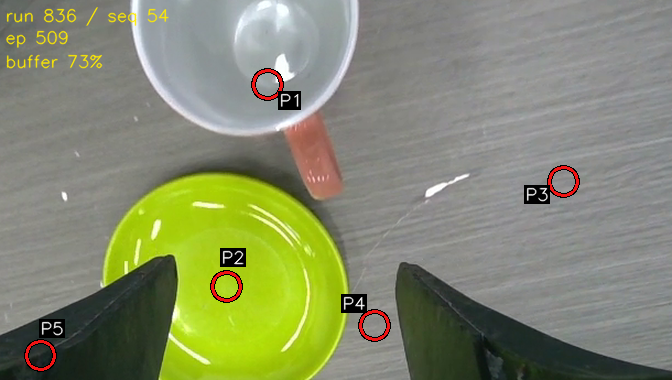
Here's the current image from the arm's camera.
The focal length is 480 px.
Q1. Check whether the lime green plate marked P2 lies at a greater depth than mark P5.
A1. yep

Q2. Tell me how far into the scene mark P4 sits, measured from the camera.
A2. That's 303 mm.

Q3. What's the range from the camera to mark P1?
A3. The depth is 269 mm.

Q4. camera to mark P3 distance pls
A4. Depth: 284 mm.

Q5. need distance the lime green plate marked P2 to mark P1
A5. Approximately 127 mm.

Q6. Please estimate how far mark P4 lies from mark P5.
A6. Somewhere around 252 mm.

